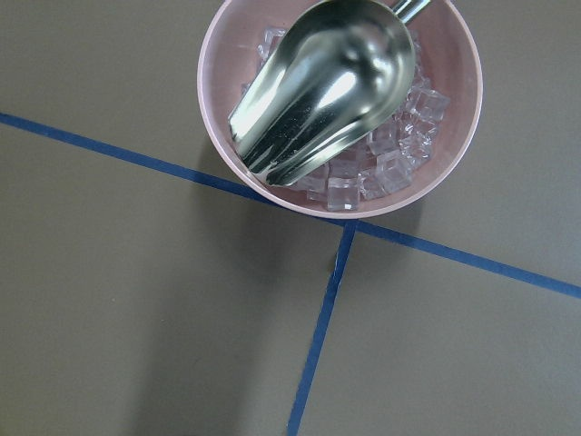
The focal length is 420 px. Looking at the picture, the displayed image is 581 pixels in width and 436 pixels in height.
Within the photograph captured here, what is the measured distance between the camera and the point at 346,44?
0.993 feet

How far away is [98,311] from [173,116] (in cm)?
18.5

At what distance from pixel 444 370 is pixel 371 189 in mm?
170

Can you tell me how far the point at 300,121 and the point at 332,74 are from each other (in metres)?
0.041

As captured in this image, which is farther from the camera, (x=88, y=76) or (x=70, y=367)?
(x=88, y=76)

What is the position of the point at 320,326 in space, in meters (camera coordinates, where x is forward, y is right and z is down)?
(0.364, 0.025, 0.095)

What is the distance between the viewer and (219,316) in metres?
0.364

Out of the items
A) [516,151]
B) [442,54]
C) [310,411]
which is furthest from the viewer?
[516,151]

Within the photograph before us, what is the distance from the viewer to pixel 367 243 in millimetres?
375

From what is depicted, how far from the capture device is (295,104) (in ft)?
1.025

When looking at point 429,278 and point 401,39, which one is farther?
point 429,278

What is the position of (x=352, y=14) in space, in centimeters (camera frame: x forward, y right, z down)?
(30.0, 4.4, -14.4)

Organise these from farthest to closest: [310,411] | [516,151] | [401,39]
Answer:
[516,151], [310,411], [401,39]

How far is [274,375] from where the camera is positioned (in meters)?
0.358

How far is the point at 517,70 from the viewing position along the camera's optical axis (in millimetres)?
401

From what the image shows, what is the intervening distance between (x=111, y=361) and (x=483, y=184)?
36.4 centimetres

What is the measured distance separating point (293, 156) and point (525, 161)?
8.93 inches

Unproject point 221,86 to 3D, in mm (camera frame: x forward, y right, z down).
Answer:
(322, -54, -100)

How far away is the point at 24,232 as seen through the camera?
371 millimetres

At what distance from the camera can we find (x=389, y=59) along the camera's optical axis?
0.301 meters

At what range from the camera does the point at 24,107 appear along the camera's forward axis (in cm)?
38.7

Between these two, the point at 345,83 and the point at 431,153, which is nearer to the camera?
the point at 345,83
